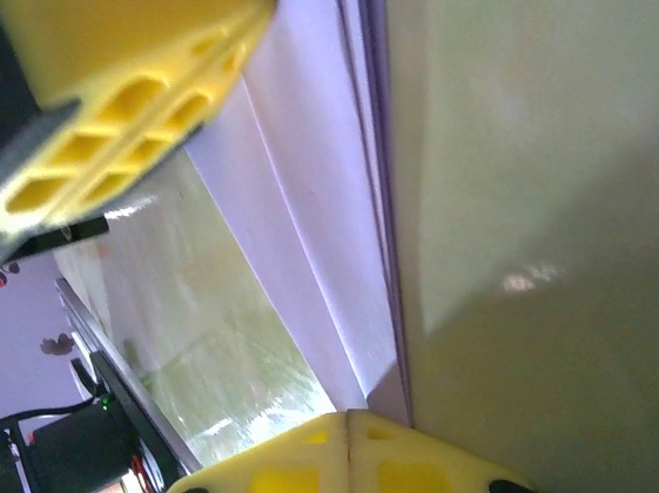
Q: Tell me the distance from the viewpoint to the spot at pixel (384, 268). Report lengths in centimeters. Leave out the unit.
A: 7.3
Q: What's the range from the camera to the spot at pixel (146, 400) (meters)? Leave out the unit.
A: 0.304
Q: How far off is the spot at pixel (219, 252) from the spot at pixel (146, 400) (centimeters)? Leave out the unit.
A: 22.3
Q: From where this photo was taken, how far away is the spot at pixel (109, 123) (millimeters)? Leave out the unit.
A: 71
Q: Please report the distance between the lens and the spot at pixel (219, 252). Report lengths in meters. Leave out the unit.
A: 0.128
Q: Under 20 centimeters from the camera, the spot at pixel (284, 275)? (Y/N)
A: Y
